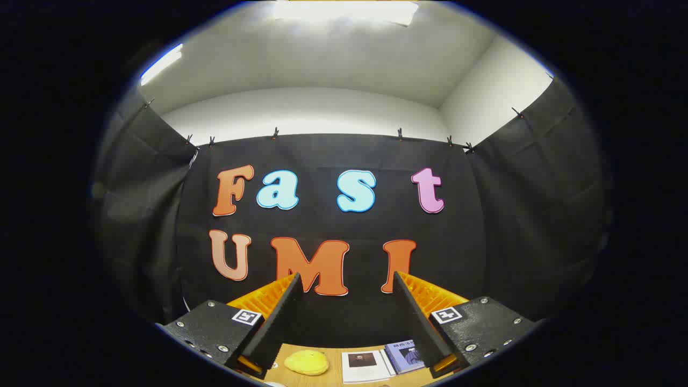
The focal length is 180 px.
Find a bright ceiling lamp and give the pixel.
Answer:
(346, 11)

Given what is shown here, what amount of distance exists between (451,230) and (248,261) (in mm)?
1175

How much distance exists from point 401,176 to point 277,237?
0.817 meters

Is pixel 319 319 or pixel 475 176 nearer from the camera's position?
pixel 319 319

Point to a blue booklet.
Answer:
(404, 356)

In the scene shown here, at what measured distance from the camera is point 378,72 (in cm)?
174.3

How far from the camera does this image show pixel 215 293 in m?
0.693

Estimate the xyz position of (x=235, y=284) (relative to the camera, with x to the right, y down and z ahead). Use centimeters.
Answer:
(-64.5, 54.4, 74.1)

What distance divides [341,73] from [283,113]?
3.388 ft

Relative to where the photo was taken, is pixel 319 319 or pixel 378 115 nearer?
pixel 319 319

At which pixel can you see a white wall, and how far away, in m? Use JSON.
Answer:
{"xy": [301, 110], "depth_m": 1.797}

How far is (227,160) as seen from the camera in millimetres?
1051

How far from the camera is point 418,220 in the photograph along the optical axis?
0.930m

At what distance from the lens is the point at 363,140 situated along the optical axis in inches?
44.70

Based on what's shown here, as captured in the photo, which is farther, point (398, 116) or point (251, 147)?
point (398, 116)

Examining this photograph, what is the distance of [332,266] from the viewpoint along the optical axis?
2.676 ft

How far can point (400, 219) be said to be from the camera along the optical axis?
3.047ft

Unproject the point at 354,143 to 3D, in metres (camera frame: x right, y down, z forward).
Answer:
(0.038, -0.434, 1.120)

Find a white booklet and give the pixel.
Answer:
[366, 366]

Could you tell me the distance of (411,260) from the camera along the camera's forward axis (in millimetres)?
842

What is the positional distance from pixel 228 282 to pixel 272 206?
0.611m
